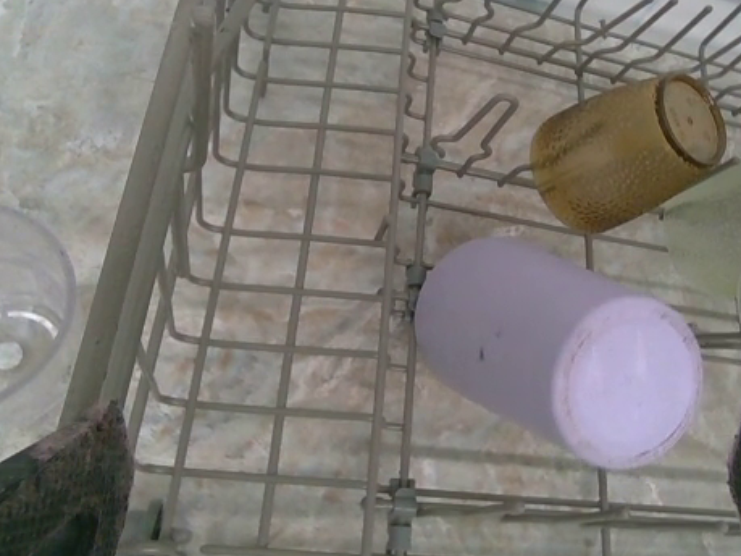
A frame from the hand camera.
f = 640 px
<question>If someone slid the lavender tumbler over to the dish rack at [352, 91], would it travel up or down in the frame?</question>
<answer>up</answer>
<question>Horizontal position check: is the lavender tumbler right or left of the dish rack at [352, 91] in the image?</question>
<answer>right</answer>
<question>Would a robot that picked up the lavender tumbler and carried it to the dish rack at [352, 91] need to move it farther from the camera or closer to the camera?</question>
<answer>farther</answer>
